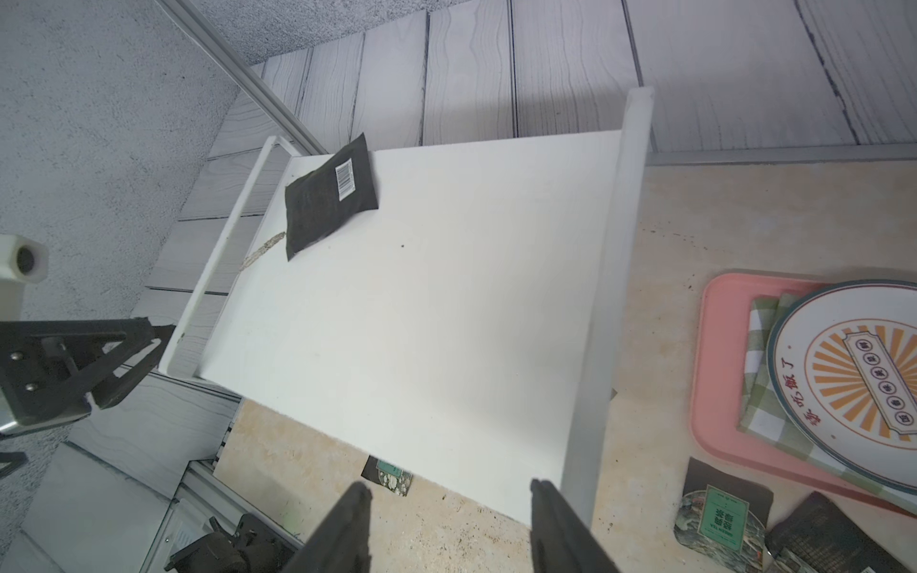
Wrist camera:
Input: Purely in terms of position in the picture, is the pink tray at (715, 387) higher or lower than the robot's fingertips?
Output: higher
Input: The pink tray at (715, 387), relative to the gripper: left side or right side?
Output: right
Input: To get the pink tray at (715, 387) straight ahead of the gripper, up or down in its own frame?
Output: down
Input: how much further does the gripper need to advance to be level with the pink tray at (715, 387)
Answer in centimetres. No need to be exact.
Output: approximately 25 cm
